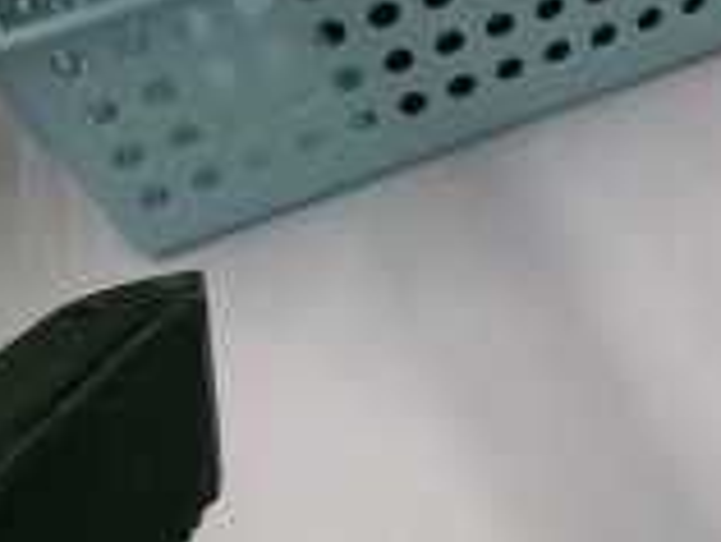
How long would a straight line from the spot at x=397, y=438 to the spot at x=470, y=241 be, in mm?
63 mm
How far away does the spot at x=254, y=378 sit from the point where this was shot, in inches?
10.6 in
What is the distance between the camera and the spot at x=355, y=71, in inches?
11.0 in
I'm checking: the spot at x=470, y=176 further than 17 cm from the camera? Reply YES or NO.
YES
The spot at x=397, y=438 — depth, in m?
0.243 m
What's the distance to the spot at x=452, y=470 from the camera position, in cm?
23.2 cm
